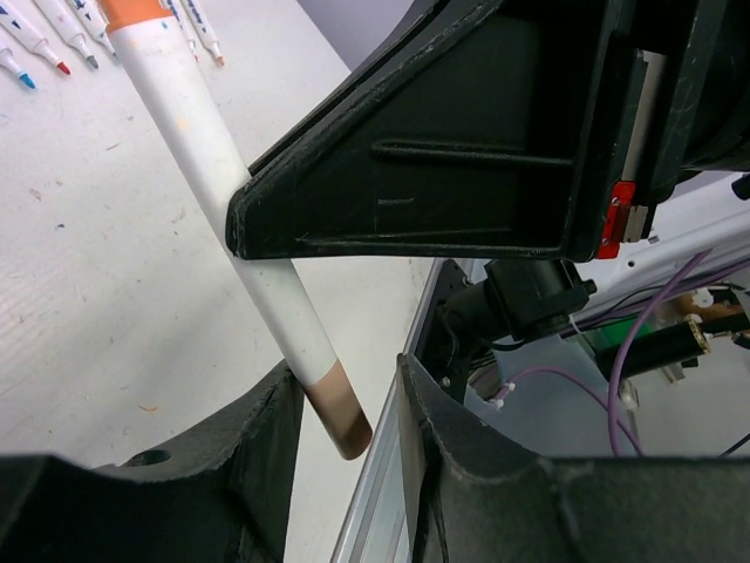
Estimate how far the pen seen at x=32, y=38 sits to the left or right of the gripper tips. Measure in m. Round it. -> Roughly 0.20 meters left for the pen seen at x=32, y=38.
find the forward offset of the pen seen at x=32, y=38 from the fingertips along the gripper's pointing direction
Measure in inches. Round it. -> The pen seen at x=32, y=38: 8 inches.
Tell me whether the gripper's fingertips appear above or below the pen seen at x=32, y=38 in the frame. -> The gripper's fingertips appear below the pen seen at x=32, y=38 in the frame.
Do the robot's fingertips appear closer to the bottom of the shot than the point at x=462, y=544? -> No.
